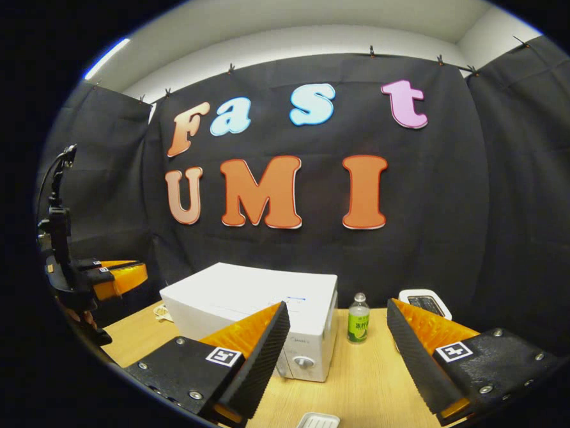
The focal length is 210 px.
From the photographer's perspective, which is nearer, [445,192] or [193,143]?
[445,192]

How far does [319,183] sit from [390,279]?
0.474 metres

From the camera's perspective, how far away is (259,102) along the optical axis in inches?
29.47

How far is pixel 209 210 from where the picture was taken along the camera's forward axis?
0.833 meters

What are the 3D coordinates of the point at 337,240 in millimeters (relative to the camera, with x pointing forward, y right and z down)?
(698, 181, 106)

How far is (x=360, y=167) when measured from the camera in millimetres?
662

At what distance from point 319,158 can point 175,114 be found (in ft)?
2.520

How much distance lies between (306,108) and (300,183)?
0.348 meters

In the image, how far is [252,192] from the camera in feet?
2.527

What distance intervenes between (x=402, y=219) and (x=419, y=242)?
0.382ft

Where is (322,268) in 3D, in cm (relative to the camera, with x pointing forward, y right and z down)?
(71.7, 13.1, 22.7)

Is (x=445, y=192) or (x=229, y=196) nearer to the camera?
(x=445, y=192)

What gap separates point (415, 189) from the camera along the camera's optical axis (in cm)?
60.7

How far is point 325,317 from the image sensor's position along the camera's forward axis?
0.343 metres

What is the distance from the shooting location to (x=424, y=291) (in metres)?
0.507

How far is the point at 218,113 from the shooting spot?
0.779 metres

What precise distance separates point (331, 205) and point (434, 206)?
0.378 m

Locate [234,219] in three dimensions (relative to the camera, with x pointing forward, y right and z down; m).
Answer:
(0.797, -0.201, 0.025)

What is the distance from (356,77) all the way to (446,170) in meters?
0.583

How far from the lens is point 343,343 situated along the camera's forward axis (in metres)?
0.507

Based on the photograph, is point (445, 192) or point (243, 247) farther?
point (243, 247)
